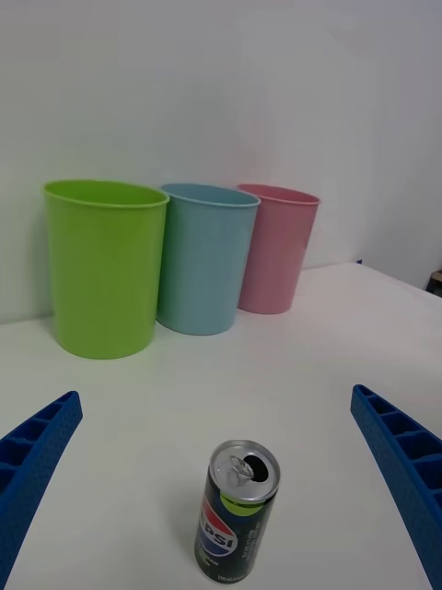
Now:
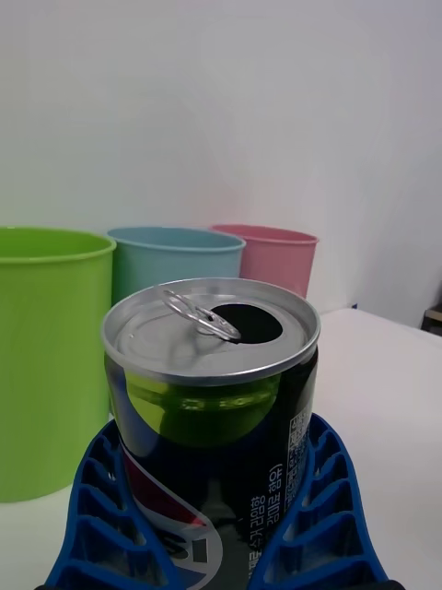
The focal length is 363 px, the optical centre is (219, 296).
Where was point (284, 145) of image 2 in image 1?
[303, 118]
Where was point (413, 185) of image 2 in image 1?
[427, 154]
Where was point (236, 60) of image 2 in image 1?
[267, 47]
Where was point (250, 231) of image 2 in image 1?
[268, 191]
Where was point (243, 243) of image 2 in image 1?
[259, 201]
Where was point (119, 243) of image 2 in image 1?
[171, 197]
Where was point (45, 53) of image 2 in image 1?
[124, 52]
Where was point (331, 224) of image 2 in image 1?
[342, 187]
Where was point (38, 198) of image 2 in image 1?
[113, 160]
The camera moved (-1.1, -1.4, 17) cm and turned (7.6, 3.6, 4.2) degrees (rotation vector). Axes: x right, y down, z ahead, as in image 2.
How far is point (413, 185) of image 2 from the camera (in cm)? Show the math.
In image 1: (427, 154)
Lens distortion: small
With the camera's turn undone = (427, 154) rotated by (-7.6, -3.6, -4.2) degrees = (381, 198)
Parallax in x = 381 - 413 = -32 px
Pixels from centre = 381 - 219 = 162 px
Depth = (focal length × move right - pixels from centre × move ahead) / parallax = (363 × (-1.1) - 162 × 17) / (-32) = (-399.3 - 2754) / (-32) = -3153.3 / (-32) = 98.5 cm
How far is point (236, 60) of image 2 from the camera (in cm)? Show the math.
In image 1: (267, 47)
Lens distortion: small
With the camera's turn undone = (267, 47) rotated by (-7.6, -3.6, -4.2) degrees = (226, 111)
Parallax in y = 111 - 60 = 51 px
Pixels from centre = 111 - 296 = -185 px
Depth = (focal length × move down - pixels from centre × move ahead) / parallax = (363 × (-1.4) - (-185) × 17) / 51 = (-508.2 - (-3145)) / 51 = 2636.8 / 51 = 51.7 cm
